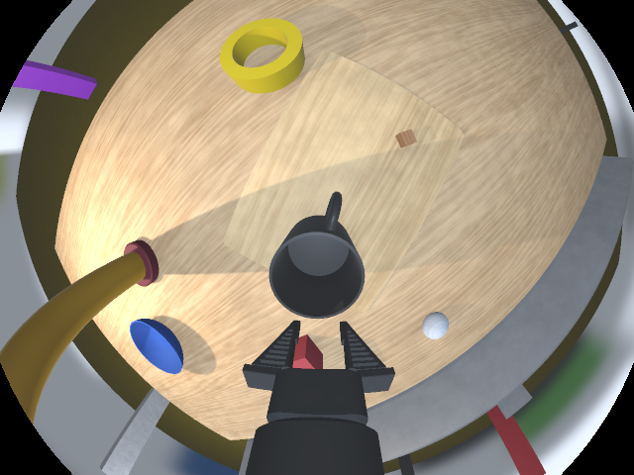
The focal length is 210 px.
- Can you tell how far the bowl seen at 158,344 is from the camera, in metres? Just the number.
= 0.361
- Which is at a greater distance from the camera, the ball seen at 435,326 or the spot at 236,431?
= spot at 236,431
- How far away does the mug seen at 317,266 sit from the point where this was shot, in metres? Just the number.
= 0.301
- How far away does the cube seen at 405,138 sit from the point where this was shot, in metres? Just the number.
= 0.240
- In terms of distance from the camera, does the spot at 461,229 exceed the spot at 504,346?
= no
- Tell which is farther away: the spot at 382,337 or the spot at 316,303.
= spot at 382,337
